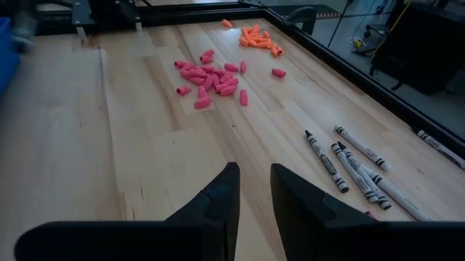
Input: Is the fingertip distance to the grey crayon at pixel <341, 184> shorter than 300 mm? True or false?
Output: True
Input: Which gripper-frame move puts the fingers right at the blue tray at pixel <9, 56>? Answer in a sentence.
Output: That's 337 mm left, 38 mm up and 260 mm forward.
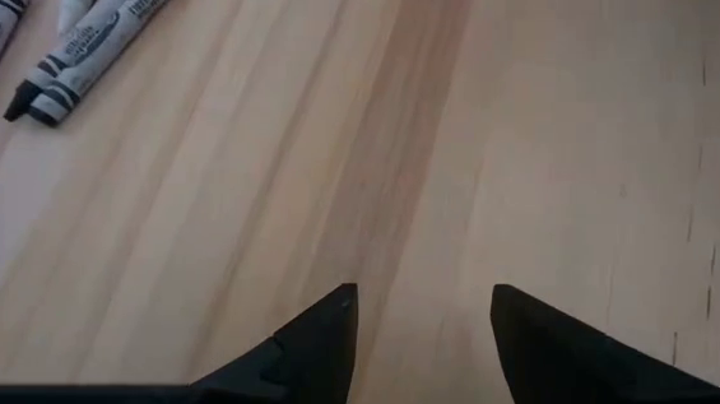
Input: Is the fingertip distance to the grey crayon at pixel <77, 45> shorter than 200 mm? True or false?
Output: True
